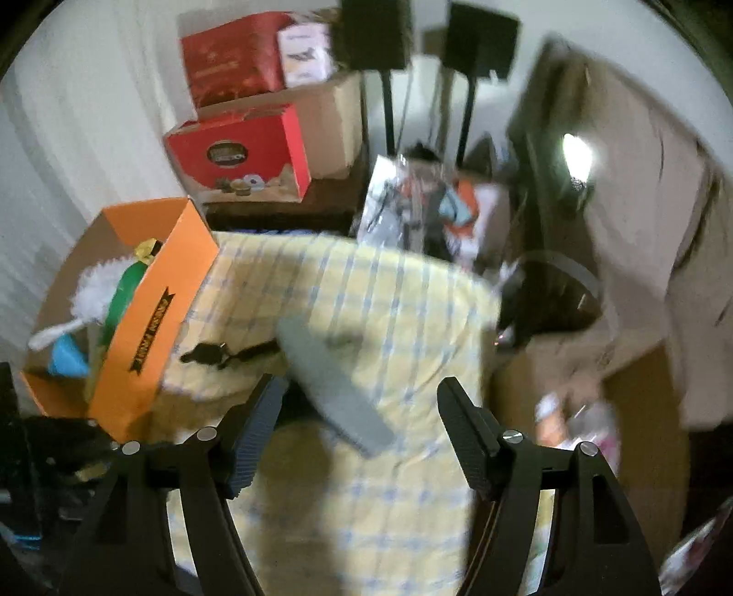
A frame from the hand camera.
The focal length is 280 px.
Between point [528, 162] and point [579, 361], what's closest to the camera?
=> Point [579, 361].
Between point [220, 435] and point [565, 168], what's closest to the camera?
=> Point [220, 435].
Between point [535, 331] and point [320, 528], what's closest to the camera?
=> Point [320, 528].
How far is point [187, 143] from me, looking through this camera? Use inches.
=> 19 inches.
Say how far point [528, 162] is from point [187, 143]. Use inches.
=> 33 inches.
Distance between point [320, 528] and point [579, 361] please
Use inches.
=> 12 inches.
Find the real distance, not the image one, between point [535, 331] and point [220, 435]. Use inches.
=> 18 inches.
